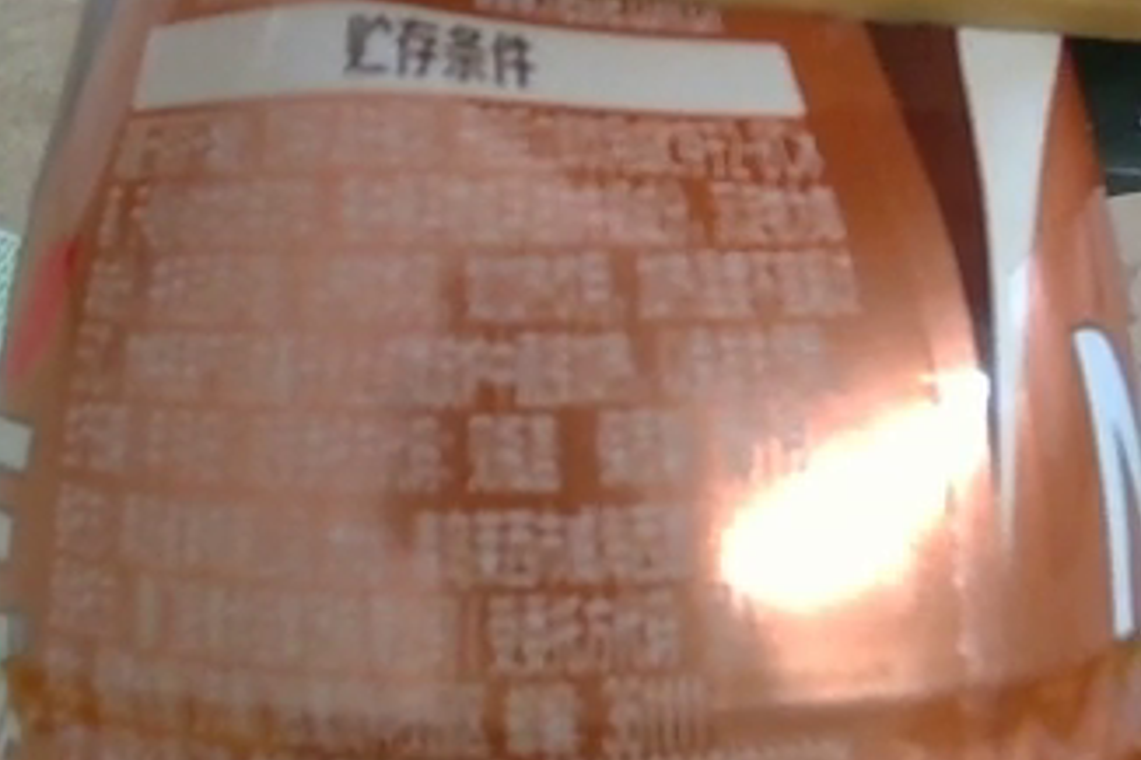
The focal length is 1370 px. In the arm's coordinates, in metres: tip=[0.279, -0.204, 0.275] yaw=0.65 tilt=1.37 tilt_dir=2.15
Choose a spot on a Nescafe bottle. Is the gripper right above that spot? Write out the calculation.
Nescafe bottle: pixel (568, 509)
Where the gripper would land: (564, 681)
Offset right in the picture ≈ -0.014 m
Offset up in the picture ≈ -0.021 m (as if seen from straight overhead; perspective puts the point's pixel above the landing spot)
Picture right, in the arm's axes = (cos(yaw), sin(yaw)) = (cos(0.65), sin(0.65)) = (0.796, 0.605)
Picture up, in the arm's axes = (-sin(yaw), cos(yaw)) = (-0.605, 0.796)
Move = offset right × picture right + offset up × picture up = -0.014 × (0.796, 0.605) + (-0.021) × (-0.605, 0.796) = (0.002, -0.025) m
Goal = tip + move = (0.279, -0.204) + (0.002, -0.025) = (0.281, -0.229) m
Distance to move = √(0.002² + (-0.025)²) = 0.025 m
Lined up (within 0.02 m)? 0.025 ≥ 0.02, so no
